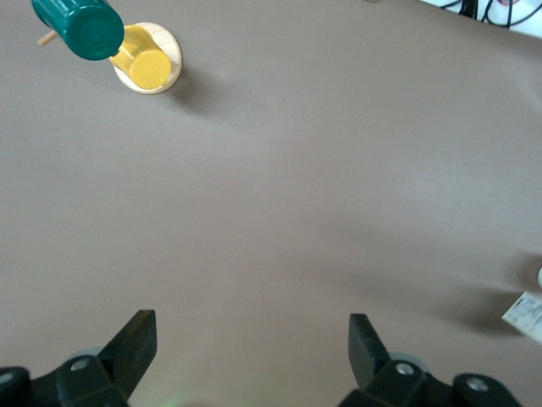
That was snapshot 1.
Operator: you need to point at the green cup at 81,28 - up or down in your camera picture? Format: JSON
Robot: {"result": "up"}
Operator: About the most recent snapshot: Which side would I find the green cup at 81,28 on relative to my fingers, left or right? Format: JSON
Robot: {"result": "left"}
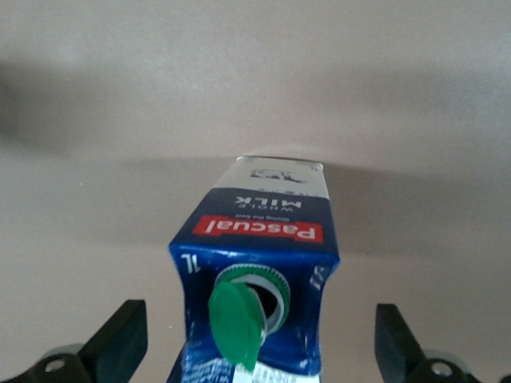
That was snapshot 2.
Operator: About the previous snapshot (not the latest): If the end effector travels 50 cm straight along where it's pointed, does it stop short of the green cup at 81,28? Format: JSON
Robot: {"result": false}
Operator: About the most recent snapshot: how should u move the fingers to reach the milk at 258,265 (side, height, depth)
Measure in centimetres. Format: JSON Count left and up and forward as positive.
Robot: {"left_cm": 0.0, "up_cm": 2.9, "forward_cm": -1.1}
